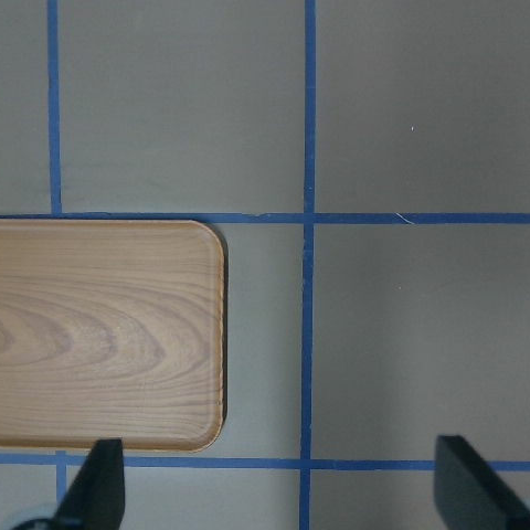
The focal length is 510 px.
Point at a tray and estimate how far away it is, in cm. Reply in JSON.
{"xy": [60, 334], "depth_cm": 50.3}
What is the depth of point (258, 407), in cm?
50.4
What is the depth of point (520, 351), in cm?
49.4
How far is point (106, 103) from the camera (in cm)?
49.0
